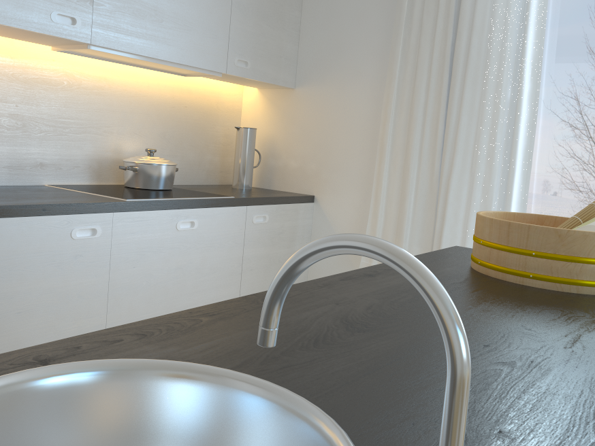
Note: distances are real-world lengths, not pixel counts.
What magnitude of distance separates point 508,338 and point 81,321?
1717 millimetres

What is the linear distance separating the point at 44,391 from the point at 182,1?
2342 mm

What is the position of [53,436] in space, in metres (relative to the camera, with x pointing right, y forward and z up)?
(-0.26, 0.65, -0.23)

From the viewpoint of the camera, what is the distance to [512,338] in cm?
95

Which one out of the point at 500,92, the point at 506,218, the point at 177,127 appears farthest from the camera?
the point at 177,127

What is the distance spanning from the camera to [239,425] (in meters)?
0.68

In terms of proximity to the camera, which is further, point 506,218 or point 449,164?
point 449,164

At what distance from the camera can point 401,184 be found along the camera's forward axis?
3042 mm

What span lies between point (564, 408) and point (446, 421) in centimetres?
42

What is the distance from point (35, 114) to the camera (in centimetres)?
257

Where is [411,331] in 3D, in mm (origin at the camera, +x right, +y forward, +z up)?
(174, 938, -165)

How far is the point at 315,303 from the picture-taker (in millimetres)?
1050

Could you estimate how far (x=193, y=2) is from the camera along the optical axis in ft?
8.91

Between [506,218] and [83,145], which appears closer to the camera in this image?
[506,218]

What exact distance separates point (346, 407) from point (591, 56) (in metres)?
2.55

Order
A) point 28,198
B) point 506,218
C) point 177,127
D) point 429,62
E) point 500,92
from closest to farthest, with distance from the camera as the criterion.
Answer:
point 506,218 < point 28,198 < point 500,92 < point 429,62 < point 177,127

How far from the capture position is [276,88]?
139 inches

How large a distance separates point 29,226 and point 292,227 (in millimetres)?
1553

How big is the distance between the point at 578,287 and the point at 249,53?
2.20 m

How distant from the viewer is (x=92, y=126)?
2821mm

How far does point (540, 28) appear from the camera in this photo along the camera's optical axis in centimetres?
267

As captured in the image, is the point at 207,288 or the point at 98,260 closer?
the point at 98,260

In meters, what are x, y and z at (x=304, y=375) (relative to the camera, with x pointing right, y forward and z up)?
(0.01, 0.72, -0.18)
